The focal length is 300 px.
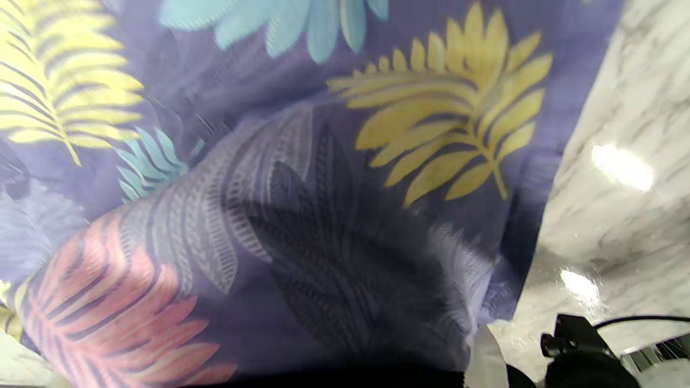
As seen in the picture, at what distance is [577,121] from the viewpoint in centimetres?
16.7

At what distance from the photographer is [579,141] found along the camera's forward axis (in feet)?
0.61

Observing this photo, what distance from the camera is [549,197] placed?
21.2 centimetres

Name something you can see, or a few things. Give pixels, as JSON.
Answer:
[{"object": "pillowcase", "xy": [324, 189]}]

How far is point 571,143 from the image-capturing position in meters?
0.18

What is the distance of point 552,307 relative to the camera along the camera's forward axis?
399 millimetres

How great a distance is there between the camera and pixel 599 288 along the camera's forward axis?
372mm

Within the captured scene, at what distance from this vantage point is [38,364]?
33.5cm

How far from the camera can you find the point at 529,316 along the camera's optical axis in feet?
1.34

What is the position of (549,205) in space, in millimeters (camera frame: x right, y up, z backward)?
(159, -6, -220)
